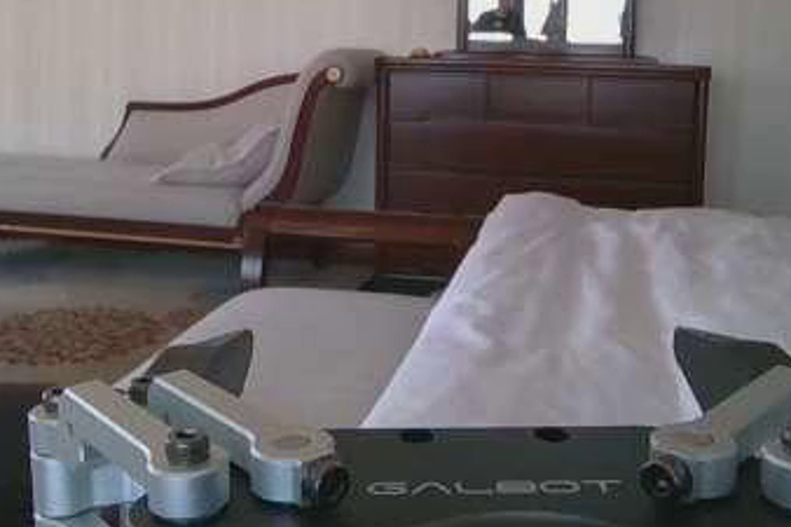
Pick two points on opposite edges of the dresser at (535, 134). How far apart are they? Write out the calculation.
Real span: about 112.0 cm
Edges: (377, 134), (705, 134)
Apparent span = 705 - 377 = 328 px
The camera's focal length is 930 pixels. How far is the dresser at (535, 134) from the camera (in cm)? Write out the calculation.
Depth = focal length * real span / apparent span = 930 * 112.0 / 328 = 317.6 cm
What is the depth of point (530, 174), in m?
3.20
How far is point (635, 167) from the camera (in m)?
3.14
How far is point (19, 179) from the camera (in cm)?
335.2
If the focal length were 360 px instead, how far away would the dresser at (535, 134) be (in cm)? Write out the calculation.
Depth = focal length * real span / apparent span = 360 * 112.0 / 328 = 122.9 cm
